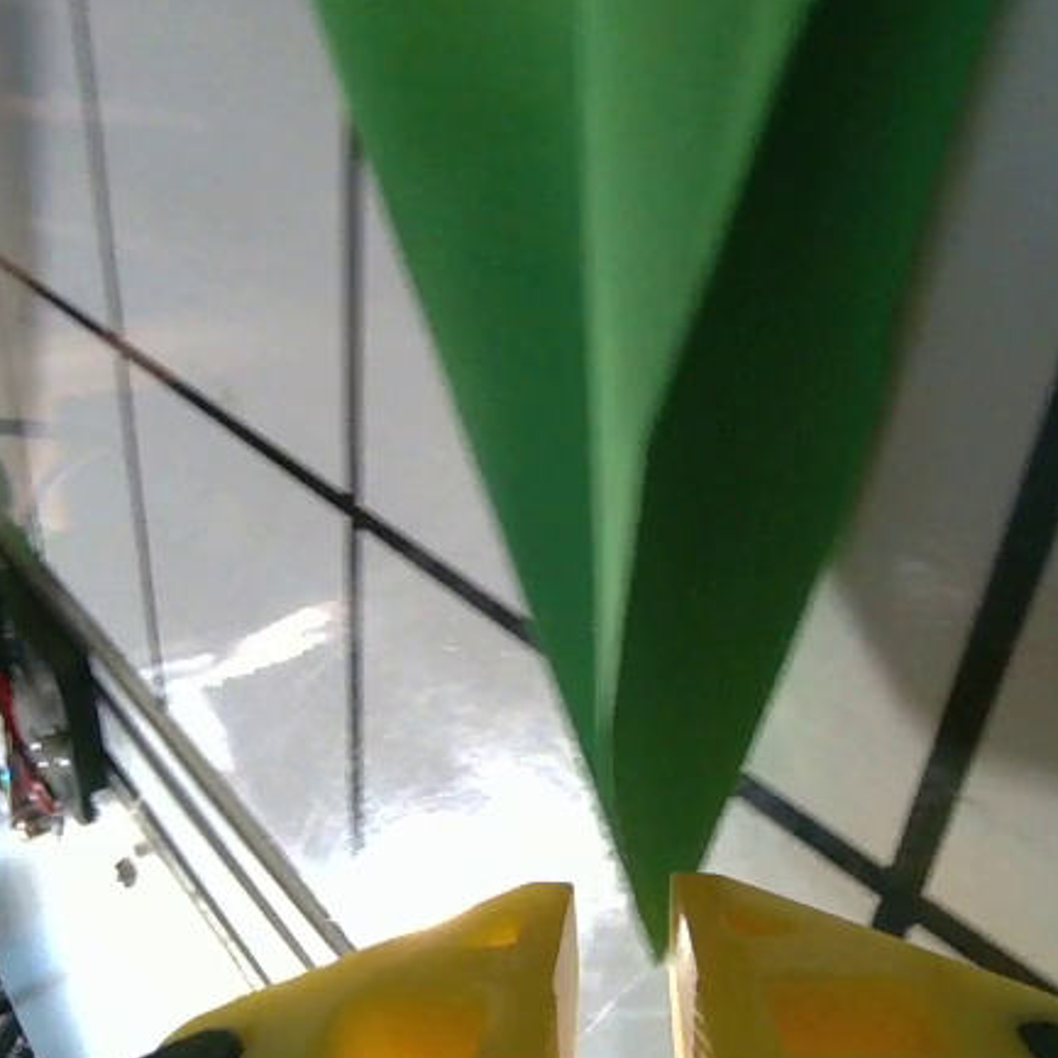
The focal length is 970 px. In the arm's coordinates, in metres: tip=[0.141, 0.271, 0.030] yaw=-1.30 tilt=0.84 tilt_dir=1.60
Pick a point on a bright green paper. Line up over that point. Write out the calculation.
Bright green paper: at (660, 182)
Going straight down, the gripper lands at: (706, 875)
Gap right in the picture ≈ -0.003 m
Gap up in the picture ≈ 0.067 m
Picture right, in the arm's axes = (cos(yaw), sin(yaw)) = (cos(-1.30), sin(-1.30)) = (0.267, -0.964)
Picture up, in the arm's axes = (-sin(yaw), cos(yaw)) = (0.964, 0.267)
Move = gap right × picture right + gap up × picture up = -0.003 × (0.267, -0.964) + 0.067 × (0.964, 0.267) = (0.064, 0.021) m
Goal = tip + move = (0.141, 0.271) + (0.064, 0.021) = (0.205, 0.292) m
Distance to move = √(0.064² + 0.021²) = 0.067 m
Already lined up (within 0.02 m)? 0.067 ≥ 0.02, so no
